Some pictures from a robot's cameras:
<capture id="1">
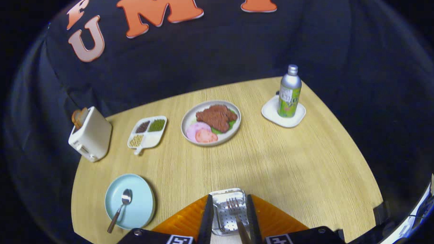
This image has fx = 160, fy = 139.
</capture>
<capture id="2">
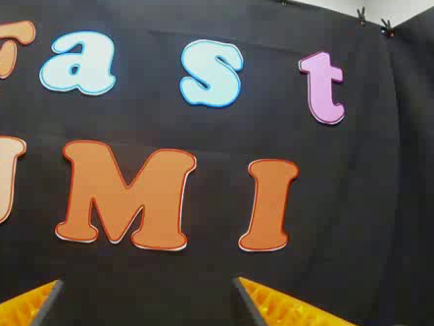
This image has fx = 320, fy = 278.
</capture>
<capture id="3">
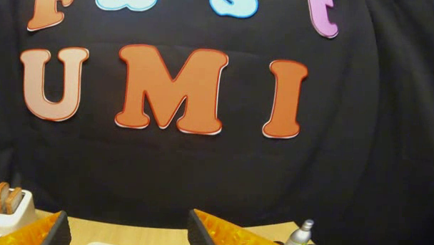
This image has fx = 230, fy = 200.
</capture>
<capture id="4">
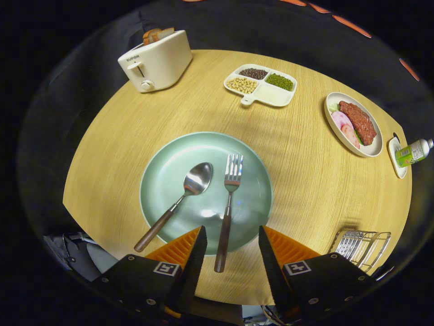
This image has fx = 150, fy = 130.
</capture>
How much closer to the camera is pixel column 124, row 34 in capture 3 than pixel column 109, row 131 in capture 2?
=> 13.3 centimetres
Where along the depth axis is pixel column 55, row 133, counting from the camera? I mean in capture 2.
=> about 79.6 centimetres
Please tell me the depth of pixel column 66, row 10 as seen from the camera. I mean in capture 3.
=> about 64.1 centimetres
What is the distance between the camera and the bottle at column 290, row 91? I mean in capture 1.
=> about 39.1 centimetres
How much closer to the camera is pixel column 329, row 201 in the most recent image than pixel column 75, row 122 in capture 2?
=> 60.4 centimetres
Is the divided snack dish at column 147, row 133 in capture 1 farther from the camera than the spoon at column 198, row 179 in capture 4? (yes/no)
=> yes
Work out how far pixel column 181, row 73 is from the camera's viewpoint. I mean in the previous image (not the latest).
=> about 74.7 centimetres
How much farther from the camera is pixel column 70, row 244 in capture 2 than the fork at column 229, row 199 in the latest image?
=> 56.3 centimetres
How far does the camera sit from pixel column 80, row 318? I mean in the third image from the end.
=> about 77.2 centimetres
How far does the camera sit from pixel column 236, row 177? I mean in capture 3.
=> about 84.9 centimetres
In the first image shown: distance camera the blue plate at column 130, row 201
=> about 35.9 centimetres
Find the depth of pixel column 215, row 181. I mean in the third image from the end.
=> about 88.9 centimetres
